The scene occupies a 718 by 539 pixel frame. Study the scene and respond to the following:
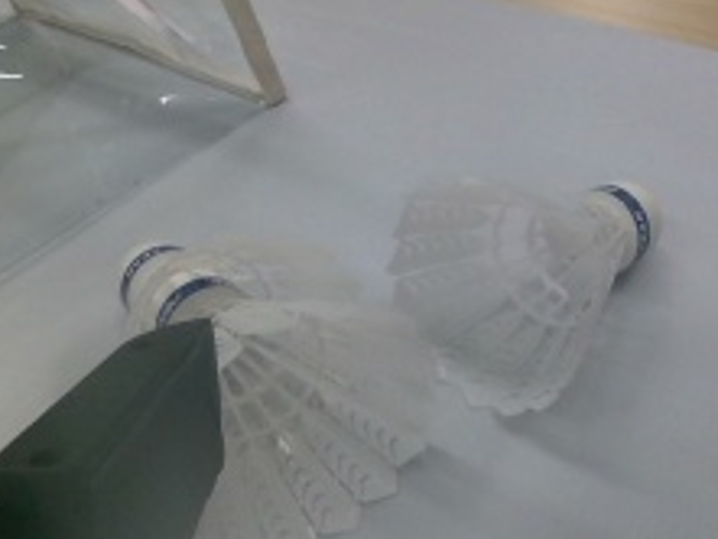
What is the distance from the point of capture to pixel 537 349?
0.604 ft

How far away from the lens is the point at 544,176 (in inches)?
9.73

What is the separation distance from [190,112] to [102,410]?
0.26 metres

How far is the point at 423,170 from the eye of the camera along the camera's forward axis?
26.1cm

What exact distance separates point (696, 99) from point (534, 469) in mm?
176

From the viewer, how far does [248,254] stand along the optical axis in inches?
8.16

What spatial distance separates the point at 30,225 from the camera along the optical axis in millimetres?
274

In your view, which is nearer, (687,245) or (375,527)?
(375,527)

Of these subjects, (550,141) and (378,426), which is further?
(550,141)

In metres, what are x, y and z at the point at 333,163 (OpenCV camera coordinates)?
(-0.009, -0.040, 0.273)

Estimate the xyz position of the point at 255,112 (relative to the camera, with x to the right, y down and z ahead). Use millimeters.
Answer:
(-43, -66, 308)

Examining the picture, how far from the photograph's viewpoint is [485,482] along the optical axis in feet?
0.55

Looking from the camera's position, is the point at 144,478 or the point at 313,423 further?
the point at 313,423

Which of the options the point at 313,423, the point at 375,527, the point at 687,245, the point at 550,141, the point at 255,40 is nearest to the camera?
the point at 375,527

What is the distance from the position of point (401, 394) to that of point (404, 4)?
9.52 inches

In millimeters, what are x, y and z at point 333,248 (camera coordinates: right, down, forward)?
(-8, -7, 238)

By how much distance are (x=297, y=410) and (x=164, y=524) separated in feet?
0.35

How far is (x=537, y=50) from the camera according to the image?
309 millimetres

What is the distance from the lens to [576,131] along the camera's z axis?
0.26 metres

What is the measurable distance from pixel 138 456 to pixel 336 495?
0.10 metres

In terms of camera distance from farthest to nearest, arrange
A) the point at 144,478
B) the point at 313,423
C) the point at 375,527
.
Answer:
the point at 313,423
the point at 375,527
the point at 144,478

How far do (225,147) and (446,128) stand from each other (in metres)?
0.09

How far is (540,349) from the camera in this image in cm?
18.4
